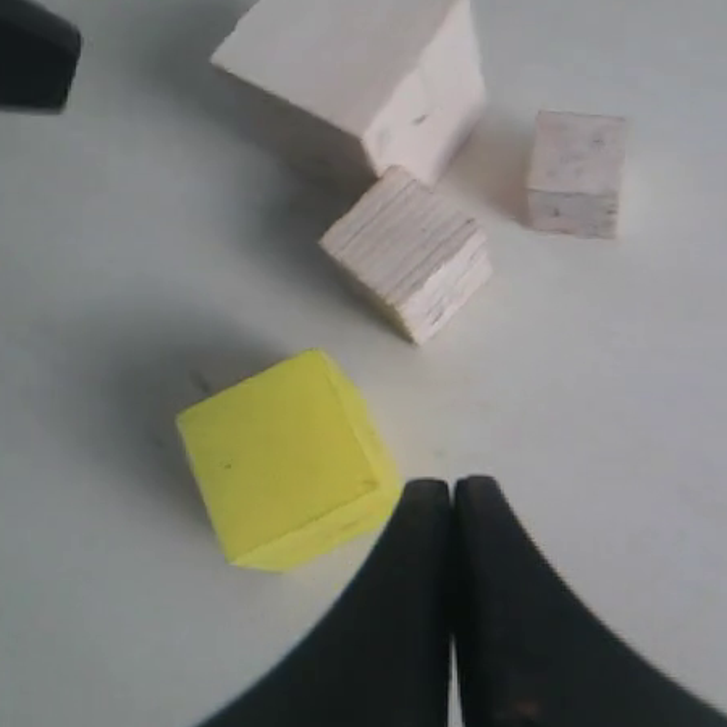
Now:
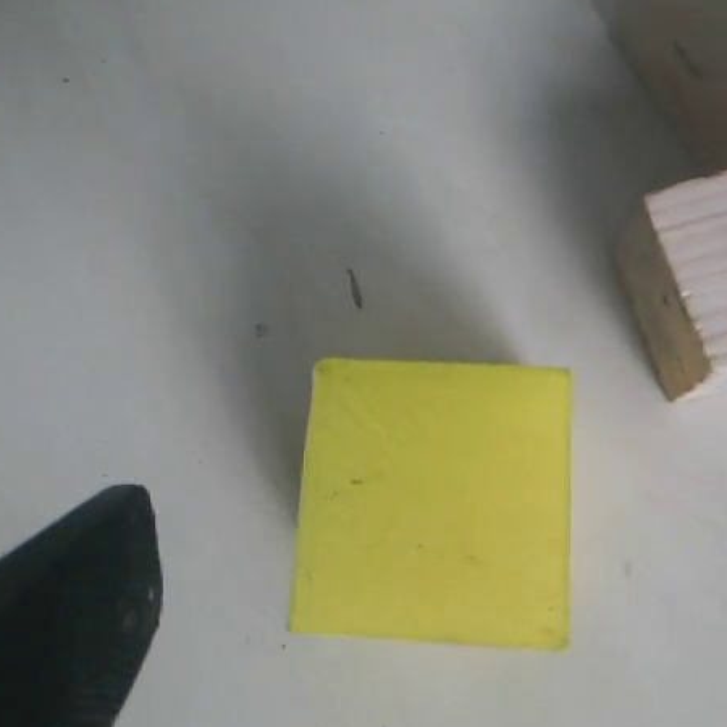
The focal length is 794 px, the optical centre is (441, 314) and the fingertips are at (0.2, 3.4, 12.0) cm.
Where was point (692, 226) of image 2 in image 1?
[351, 242]
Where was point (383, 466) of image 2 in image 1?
[237, 450]
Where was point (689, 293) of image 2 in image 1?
[365, 277]
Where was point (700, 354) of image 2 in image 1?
[390, 305]
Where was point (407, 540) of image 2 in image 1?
[269, 479]
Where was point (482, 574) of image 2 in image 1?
[317, 473]
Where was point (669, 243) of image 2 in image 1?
[345, 256]
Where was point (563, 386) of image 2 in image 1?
[313, 356]
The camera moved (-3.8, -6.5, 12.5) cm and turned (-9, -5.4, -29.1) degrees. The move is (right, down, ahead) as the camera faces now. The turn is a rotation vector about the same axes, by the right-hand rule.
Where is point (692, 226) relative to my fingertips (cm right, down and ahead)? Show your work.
Match in image 1: (351, 242)
Lens distortion: small
With the camera's turn undone = (351, 242) rotated by (9, 5.4, 29.1) degrees = (501, 102)
Parallax in x = 501 - 692 = -191 px
Pixels from centre = 501 - 441 = 60 px
Depth = (focal length × move right - pixels from centre × move ahead) / parallax = (794 × (-3.8) - 60 × 12.5) / (-191) = (-3017.2 - 750) / (-191) = -3767.2 / (-191) = 19.7 cm
Right of the camera = (x - centre x) × depth / focal length = (692 - 441) × 19.7 / 794 = 6.2 cm
Down from the camera = (y - centre y) × depth / focal length = (226 - 314) × 19.7 / 794 = -2.2 cm
Offset = (right, down, depth) - fingertips = (6.2, -2.2, 19.7) - (0.2, 3.4, 12.0) = (6.0, -5.6, 7.7) cm
Would the fingertips close on that exact spot? no
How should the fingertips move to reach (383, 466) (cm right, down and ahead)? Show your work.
Match in image 1: (237, 450)
Lens distortion: small
With the camera's turn undone = (237, 450) rotated by (9, 5.4, 29.1) degrees = (305, 233)
Parallax in y = 233 - 466 = -233 px
Pixels from centre = 233 - 314 = -81 px
Depth = (focal length × move down - pixels from centre × move ahead) / parallax = (794 × (-6.5) - (-81) × 12.5) / (-233) = (-5161 - (-1012.5)) / (-233) = -4148.5 / (-233) = 17.8 cm
Right of the camera = (x - centre x) × depth / focal length = (383 - 441) × 17.8 / 794 = -1.3 cm
Down from the camera = (y - centre y) × depth / focal length = (466 - 314) × 17.8 / 794 = 3.4 cm
Offset = (right, down, depth) - fingertips = (-1.3, 3.4, 17.8) - (0.2, 3.4, 12.0) = (-1.5, 0.0, 5.8) cm
Would the fingertips close on that exact spot? no
